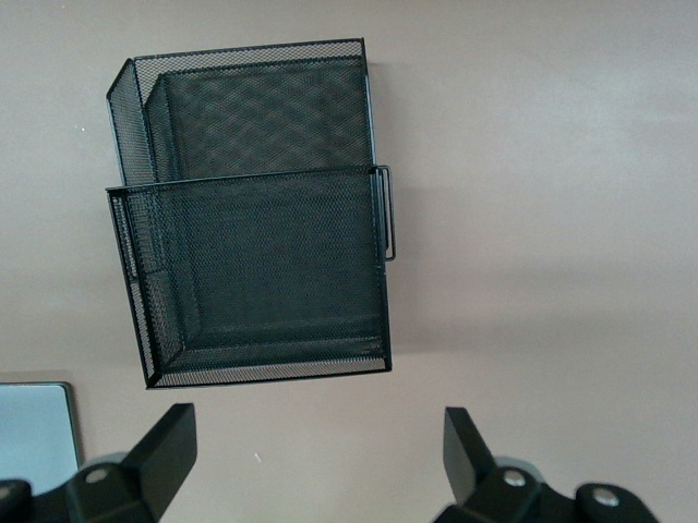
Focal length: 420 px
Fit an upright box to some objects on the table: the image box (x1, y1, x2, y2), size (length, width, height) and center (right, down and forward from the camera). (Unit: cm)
1. black mesh metal basket: [108, 39, 395, 387]; [34.7, 26.0, 14.5]; [-9.2, -6.4, 46.4] cm

